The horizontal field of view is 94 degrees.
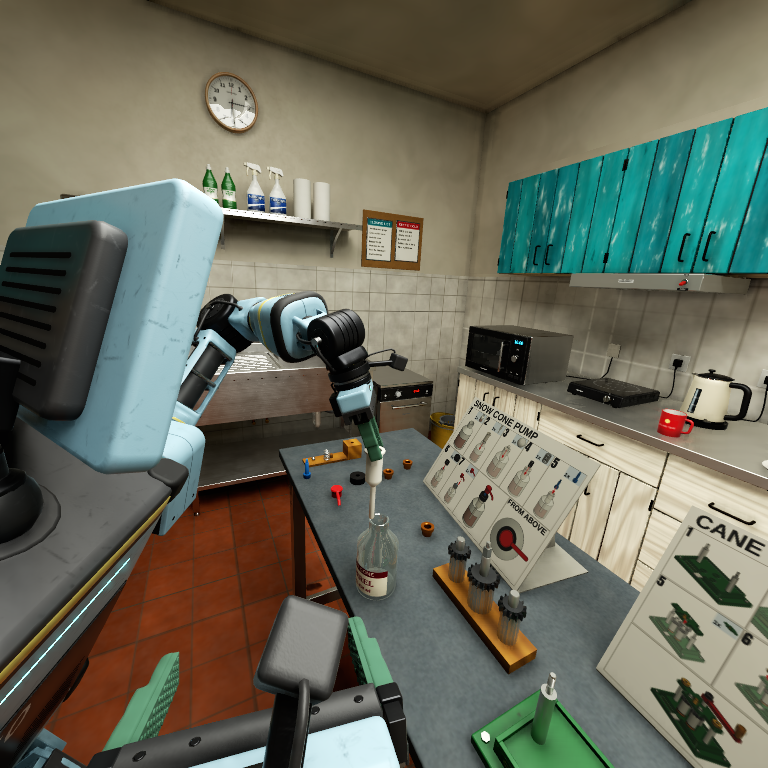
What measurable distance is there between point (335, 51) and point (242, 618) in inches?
127.72

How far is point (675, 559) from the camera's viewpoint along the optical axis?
1.787ft

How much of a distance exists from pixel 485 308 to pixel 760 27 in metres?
1.988

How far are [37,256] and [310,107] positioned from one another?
2.736 meters

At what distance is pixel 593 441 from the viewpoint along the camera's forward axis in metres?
1.655

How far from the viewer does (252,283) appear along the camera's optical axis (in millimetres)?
2521

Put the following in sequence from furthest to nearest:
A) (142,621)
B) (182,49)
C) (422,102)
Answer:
(422,102) → (182,49) → (142,621)

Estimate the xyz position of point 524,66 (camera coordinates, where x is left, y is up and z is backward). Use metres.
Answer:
(-0.920, 2.079, -2.319)

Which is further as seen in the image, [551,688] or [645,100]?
[645,100]

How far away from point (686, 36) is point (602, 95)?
0.420 meters

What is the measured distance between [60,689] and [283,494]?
202.9cm

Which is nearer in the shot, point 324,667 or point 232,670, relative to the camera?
point 324,667

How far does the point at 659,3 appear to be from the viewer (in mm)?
1766

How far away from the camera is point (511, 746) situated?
441mm

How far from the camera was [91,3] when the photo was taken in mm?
1830

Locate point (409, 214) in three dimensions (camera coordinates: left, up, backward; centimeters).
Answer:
(-21.0, 139.3, -291.0)

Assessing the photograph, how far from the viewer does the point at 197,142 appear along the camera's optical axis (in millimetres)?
2173

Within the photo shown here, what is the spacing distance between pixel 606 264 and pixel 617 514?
49.93 inches

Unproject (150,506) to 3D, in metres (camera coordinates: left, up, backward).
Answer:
(0.270, -0.142, -0.410)

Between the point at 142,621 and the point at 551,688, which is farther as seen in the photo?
the point at 142,621

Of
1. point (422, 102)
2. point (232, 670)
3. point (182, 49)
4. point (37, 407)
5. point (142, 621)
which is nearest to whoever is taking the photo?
point (37, 407)

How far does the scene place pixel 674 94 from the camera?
182.8cm

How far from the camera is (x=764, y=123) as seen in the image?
1.333 meters
